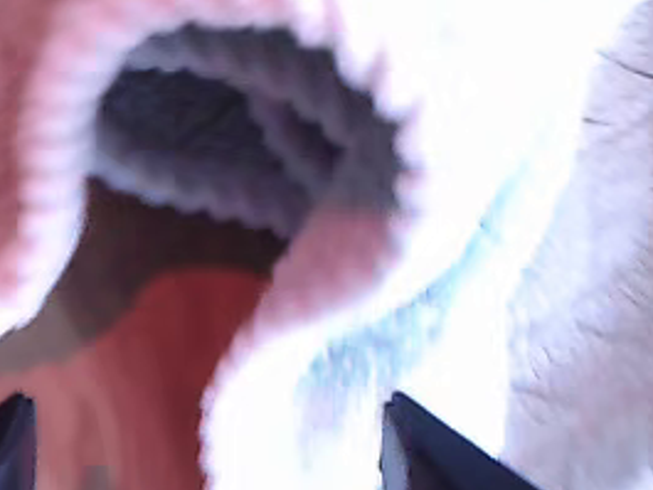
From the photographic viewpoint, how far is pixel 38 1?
16.7 centimetres

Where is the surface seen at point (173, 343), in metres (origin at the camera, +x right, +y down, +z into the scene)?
(-0.025, 0.016, 0.185)

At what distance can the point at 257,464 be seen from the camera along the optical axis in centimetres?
16.5

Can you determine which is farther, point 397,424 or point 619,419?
point 619,419

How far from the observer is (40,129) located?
5.42 inches

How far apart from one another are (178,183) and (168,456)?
4.5 cm

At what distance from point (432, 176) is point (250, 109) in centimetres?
6.0

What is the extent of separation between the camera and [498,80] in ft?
0.470

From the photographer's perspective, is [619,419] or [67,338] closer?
[67,338]

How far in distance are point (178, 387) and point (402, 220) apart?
6.1cm

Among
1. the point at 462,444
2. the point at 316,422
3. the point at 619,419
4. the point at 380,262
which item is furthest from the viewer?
the point at 619,419

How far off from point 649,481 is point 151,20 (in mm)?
131

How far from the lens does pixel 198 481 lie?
0.594 feet

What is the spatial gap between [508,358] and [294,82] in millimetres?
70

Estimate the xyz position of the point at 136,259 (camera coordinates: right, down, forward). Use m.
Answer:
(-0.032, 0.003, 0.186)

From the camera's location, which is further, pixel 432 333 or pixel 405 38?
pixel 432 333

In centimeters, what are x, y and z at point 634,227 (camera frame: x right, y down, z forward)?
(5.9, -0.4, 22.4)

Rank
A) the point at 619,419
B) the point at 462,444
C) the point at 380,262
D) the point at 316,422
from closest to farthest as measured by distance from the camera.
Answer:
1. the point at 462,444
2. the point at 380,262
3. the point at 316,422
4. the point at 619,419

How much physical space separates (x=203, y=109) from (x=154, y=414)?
52mm

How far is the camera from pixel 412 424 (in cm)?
12.2

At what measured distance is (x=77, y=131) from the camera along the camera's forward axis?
13.9 cm

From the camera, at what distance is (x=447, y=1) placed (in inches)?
5.40

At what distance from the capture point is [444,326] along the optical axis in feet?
0.593
